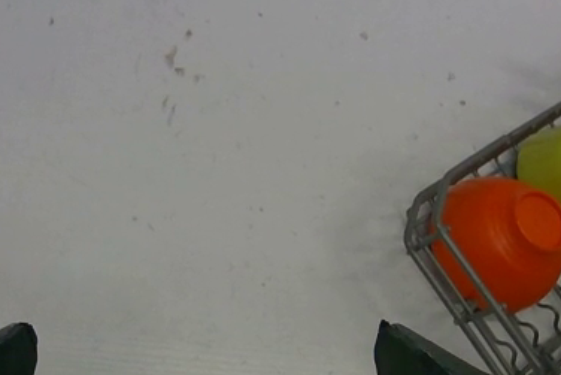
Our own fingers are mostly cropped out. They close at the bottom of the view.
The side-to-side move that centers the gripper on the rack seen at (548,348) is 26 centimeters to the right.
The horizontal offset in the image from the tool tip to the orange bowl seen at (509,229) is 21 centimeters to the right.
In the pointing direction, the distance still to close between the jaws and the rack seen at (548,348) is 18 centimeters.
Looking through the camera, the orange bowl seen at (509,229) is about 41 centimeters away.
